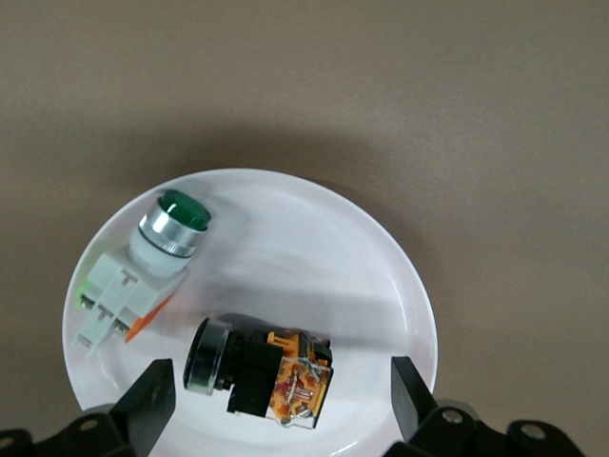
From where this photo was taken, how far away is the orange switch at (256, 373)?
About 16.9 centimeters.

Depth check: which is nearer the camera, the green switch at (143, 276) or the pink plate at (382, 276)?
The green switch.

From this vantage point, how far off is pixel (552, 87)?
About 16.6 centimeters.

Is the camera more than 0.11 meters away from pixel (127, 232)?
Yes.

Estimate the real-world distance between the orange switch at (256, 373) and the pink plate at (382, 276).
About 7.6 centimeters.

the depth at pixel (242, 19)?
About 16.6 centimeters.

